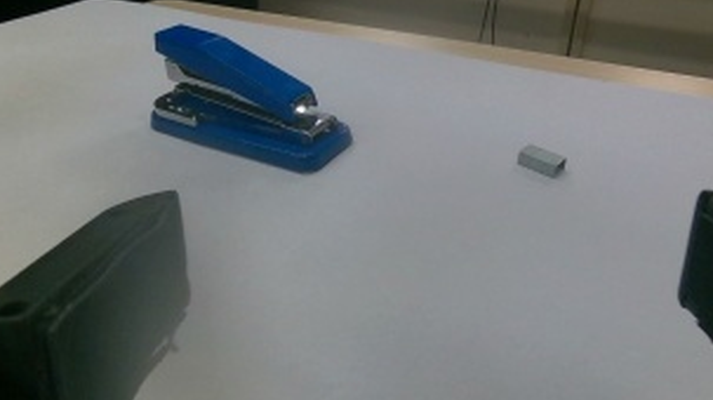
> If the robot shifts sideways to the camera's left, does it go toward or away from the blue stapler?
toward
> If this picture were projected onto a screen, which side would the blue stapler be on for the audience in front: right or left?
left
